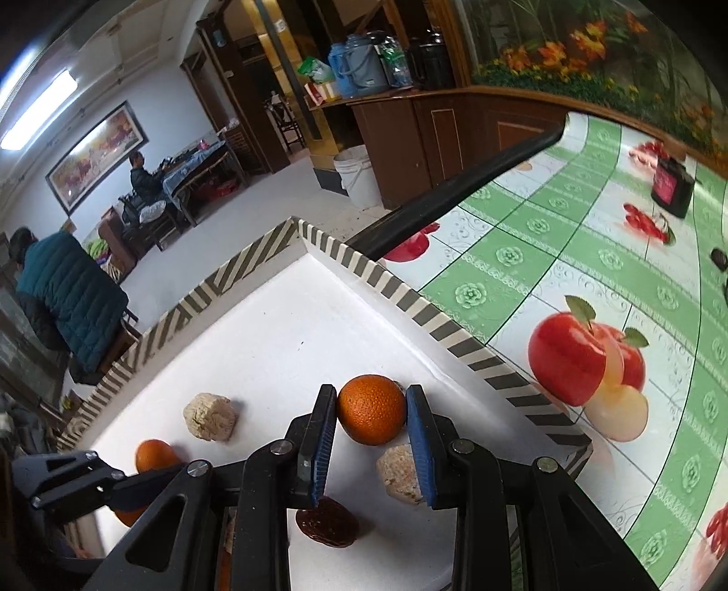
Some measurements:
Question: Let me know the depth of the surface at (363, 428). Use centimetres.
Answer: Depth: 10.8cm.

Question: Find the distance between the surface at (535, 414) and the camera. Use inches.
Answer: Around 3.6in.

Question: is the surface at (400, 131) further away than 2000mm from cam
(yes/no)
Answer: No

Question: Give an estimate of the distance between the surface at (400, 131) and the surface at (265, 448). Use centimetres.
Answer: That's roughly 141.2cm.

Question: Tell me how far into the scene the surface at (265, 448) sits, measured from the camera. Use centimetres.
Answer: 7.6cm or so.

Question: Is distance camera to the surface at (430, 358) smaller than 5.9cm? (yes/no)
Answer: No

